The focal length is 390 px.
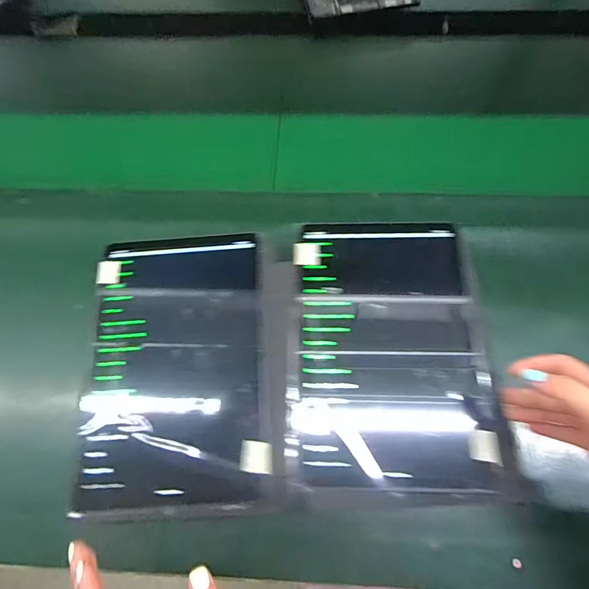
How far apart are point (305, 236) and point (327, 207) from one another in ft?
0.23

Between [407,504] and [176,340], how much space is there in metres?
0.25

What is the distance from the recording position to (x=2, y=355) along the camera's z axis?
28.39 inches

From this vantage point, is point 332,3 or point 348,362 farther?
point 332,3

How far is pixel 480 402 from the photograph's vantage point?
0.34 meters

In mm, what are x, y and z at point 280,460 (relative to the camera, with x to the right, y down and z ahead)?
(-12, 141, 335)

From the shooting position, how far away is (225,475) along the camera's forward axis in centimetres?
33.5

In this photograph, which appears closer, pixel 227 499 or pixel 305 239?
pixel 227 499

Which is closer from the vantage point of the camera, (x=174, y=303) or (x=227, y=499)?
(x=227, y=499)

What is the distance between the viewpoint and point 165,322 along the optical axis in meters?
0.38

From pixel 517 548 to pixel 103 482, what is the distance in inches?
13.80

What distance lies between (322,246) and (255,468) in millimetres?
217

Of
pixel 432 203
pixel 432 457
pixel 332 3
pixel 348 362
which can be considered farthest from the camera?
pixel 332 3

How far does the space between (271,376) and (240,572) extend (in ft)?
0.55

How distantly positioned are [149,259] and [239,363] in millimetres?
146

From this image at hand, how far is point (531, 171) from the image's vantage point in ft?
2.20

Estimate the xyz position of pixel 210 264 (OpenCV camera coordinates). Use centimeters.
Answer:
(-8.6, -3.1, 40.5)

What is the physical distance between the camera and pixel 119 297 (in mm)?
389

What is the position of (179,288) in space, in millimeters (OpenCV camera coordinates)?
(-116, -6, 395)

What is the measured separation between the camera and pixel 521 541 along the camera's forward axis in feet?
1.08

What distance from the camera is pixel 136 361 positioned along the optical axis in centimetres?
36.6

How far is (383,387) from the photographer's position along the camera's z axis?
0.35 meters

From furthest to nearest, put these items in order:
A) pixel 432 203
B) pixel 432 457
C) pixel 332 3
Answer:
pixel 332 3 → pixel 432 203 → pixel 432 457
